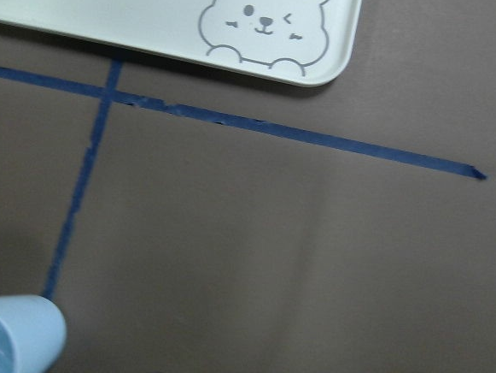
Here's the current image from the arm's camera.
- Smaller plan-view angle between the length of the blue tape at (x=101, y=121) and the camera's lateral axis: 77 deg
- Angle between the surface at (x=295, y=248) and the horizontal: 0 deg
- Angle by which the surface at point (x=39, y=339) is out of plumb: 7 deg
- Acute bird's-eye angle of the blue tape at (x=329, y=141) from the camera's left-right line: 12 deg
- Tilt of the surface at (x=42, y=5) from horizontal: 2 deg
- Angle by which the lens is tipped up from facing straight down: 5 deg
